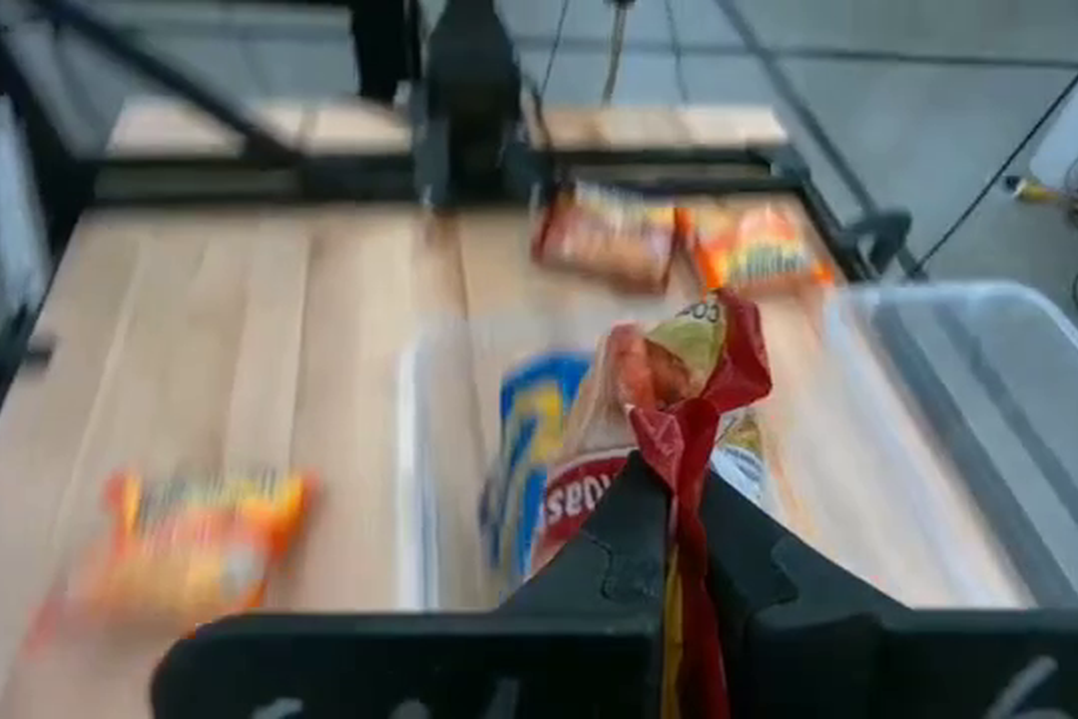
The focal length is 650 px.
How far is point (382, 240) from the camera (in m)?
0.619
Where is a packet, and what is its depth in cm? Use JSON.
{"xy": [607, 230], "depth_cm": 62.5}
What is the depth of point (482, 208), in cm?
66.8
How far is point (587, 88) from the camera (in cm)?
241.7
